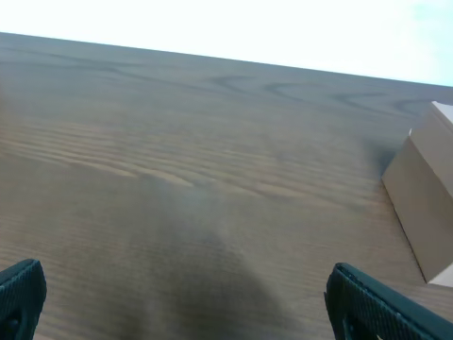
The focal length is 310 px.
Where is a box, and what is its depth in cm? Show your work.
Pixel: (432, 178)
Edge pixels: (433, 103), (433, 282)
Span in the image = 282 - 103 = 179 px
True span ~ 15.9 cm
Distance from the camera = focal length * true span / span in the image = 310 * 15.9 / 179 = 27.5 cm
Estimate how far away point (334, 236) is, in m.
0.288
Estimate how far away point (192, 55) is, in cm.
58.1
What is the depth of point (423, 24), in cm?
49.3
